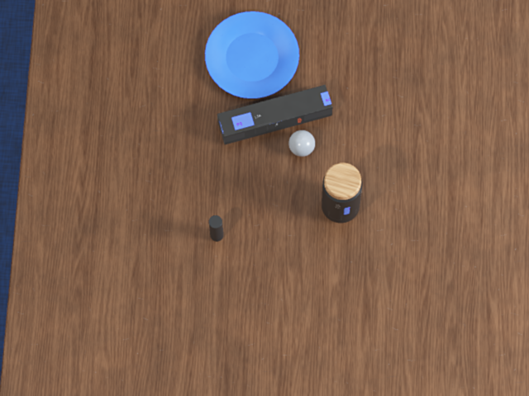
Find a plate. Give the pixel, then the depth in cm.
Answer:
(251, 54), 323.0 cm

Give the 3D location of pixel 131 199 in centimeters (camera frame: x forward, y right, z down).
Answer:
(315.6, -21.8, 0.2)

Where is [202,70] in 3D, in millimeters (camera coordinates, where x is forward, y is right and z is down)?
(3227, -103, -213)

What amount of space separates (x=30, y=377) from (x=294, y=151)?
561 mm

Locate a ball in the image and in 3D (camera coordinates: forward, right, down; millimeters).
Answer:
[302, 143], at (3139, 61, -89)

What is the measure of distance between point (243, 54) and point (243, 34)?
0.037m

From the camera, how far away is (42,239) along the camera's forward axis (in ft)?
10.285

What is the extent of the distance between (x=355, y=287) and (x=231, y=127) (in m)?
0.330

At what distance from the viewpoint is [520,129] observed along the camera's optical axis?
3188 mm

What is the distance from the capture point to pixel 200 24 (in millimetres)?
3253

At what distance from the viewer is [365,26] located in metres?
3.249

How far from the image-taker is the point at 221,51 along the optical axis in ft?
10.591

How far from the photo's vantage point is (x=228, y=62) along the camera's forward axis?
322.7 cm

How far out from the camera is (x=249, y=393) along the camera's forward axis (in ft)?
10.010

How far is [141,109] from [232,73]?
163 millimetres

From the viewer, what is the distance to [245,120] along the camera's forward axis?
3.154 meters
